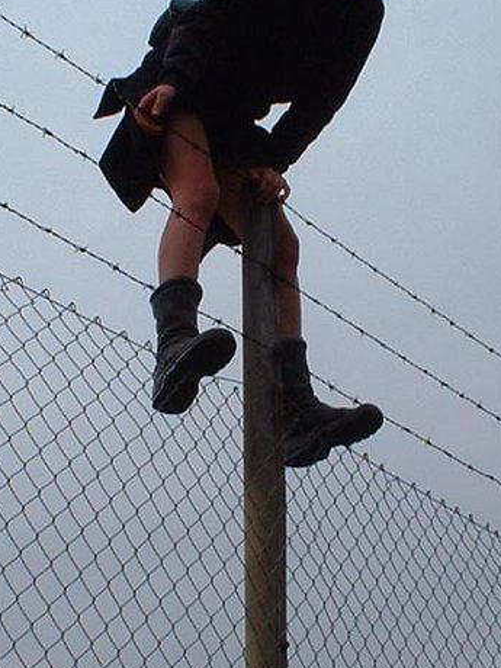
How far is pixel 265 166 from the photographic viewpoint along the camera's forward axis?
10.1ft

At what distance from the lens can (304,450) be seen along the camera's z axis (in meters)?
2.72

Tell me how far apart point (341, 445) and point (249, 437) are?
28 cm

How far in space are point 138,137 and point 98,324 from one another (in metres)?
0.58

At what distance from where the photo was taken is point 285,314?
286 cm

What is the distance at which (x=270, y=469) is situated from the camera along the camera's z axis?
2512mm

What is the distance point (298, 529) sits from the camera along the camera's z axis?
2569 millimetres

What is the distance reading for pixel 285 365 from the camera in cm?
276

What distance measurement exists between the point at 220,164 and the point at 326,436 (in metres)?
0.72

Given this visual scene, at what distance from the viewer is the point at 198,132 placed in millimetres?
2884

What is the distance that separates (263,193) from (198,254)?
0.26 metres

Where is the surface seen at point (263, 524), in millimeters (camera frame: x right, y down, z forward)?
(25, 356, 2442)

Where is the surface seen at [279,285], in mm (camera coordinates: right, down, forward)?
(64, -108, 2897)

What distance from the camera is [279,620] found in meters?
2.38

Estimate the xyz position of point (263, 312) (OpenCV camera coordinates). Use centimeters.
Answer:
(3, -4, 270)

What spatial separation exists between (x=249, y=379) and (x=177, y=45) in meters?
0.77

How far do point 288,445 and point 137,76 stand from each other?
3.04 feet

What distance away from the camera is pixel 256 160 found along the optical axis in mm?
3072
